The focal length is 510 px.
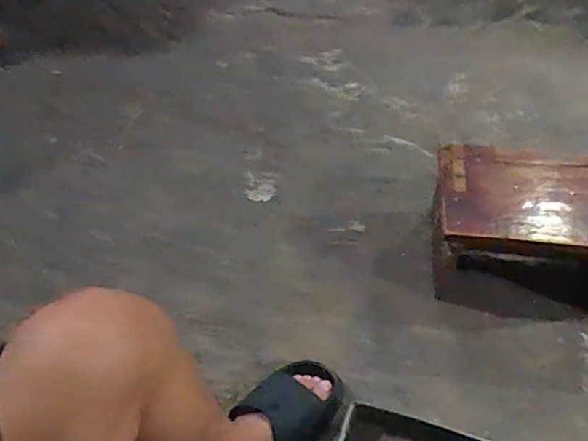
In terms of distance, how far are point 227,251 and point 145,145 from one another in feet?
1.617

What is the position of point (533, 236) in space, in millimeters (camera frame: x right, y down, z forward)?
(380, 26, 791)

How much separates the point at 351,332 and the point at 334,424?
18.4 cm

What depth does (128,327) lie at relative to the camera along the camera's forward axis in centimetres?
40.8

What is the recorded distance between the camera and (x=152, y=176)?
1.302 m

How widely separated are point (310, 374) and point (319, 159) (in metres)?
0.585

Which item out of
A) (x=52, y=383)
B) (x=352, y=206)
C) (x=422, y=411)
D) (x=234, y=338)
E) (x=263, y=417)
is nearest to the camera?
(x=52, y=383)

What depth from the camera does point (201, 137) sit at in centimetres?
130.8

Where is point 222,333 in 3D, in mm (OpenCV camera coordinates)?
(-126, 199, 892)

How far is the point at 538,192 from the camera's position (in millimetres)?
831

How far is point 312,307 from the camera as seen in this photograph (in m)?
0.936

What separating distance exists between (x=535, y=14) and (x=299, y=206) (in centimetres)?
118.2

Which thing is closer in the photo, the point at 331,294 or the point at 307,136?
the point at 331,294

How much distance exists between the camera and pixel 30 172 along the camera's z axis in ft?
4.397

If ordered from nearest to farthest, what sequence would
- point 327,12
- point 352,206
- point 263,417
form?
point 263,417 → point 352,206 → point 327,12

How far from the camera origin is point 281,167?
121.6 centimetres

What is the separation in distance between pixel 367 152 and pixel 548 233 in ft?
1.710

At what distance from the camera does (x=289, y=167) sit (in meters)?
1.214

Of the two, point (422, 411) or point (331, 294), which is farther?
point (331, 294)

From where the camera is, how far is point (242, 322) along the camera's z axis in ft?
3.004

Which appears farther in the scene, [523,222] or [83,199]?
[83,199]

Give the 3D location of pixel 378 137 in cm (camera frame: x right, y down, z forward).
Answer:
(20.7, -20.3, 123.6)

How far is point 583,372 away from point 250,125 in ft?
2.920
